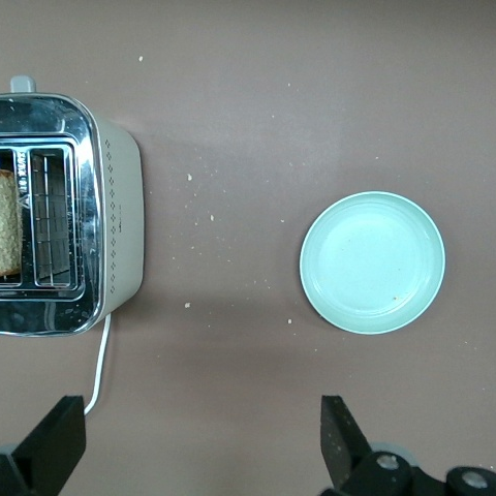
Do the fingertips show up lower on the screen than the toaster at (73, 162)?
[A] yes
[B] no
[A]
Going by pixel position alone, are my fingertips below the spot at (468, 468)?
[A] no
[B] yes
[A]
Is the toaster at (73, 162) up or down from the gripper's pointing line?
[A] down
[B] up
[B]
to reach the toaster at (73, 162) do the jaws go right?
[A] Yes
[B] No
[B]
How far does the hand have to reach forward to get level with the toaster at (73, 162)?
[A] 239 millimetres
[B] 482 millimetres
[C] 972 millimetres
[A]
